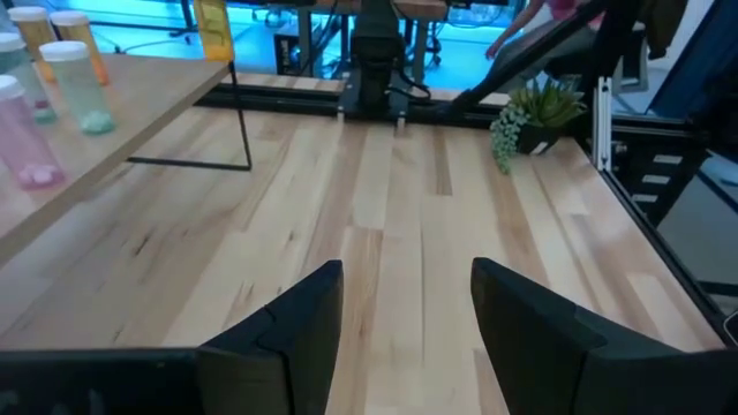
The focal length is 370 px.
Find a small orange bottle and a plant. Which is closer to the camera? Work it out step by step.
Small orange bottle: pixel (211, 36), depth ~ 28.0 cm
Plant: pixel (547, 107), depth ~ 54.6 cm
Depths: 28.0 < 54.6
Closer to the camera: small orange bottle
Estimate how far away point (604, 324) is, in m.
0.066
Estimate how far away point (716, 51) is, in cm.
240.8
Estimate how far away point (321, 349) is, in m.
0.078
